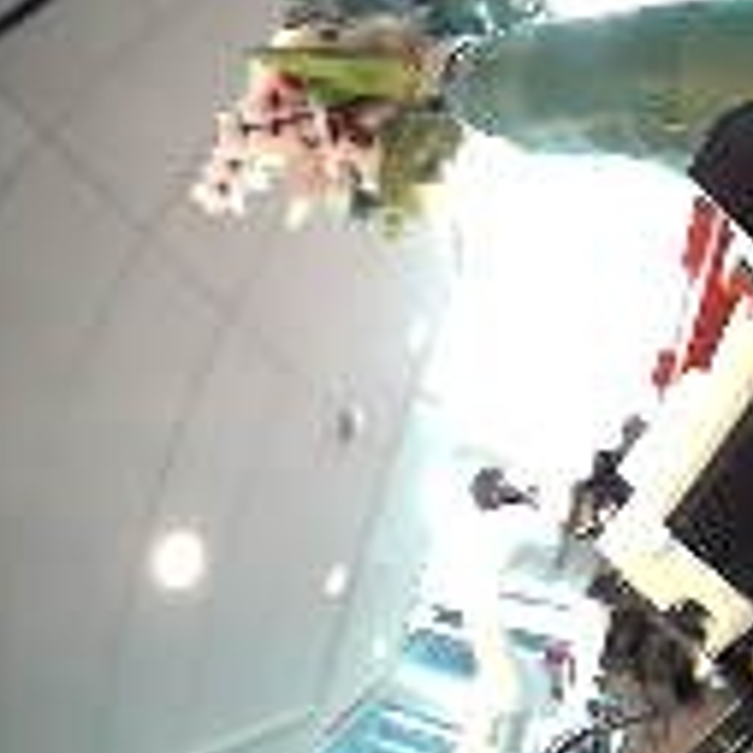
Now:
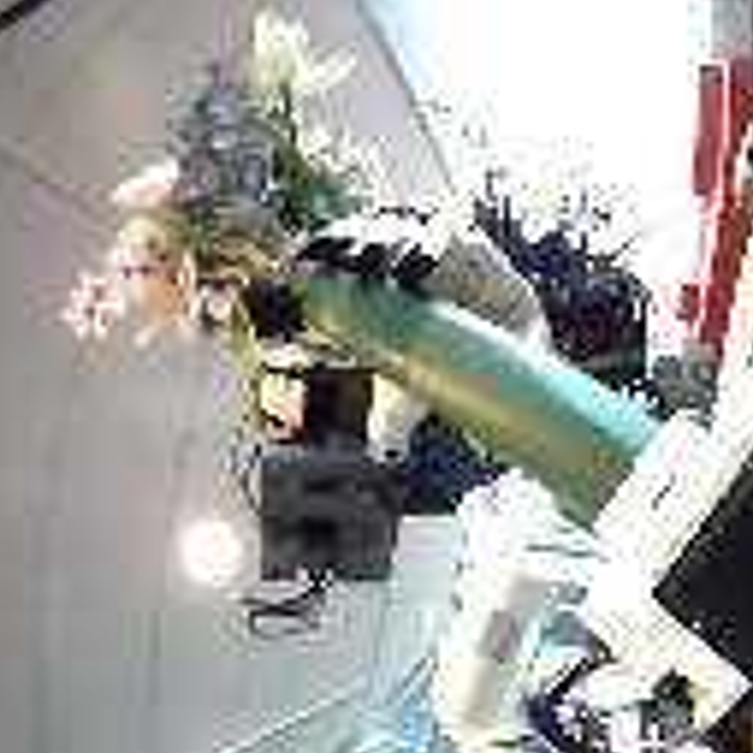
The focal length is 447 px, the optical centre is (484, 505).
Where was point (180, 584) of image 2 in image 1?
[149, 588]
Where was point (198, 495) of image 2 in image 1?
[179, 501]
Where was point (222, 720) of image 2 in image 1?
[174, 730]
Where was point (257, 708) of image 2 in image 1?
[209, 722]
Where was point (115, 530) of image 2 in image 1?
[93, 529]
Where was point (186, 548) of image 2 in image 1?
[159, 554]
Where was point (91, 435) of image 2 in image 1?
[83, 430]
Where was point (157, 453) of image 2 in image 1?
[143, 456]
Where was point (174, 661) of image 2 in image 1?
[134, 667]
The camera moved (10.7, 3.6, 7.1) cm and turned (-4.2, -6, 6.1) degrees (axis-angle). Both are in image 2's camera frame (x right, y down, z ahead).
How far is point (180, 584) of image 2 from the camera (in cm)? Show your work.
Match in image 1: (149, 588)
Lens distortion: too large to triangulate
Depth by eye ≈ 162.8 cm
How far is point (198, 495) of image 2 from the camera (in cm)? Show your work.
Match in image 1: (179, 501)
Lens distortion: too large to triangulate
Depth by eye ≈ 168.3 cm
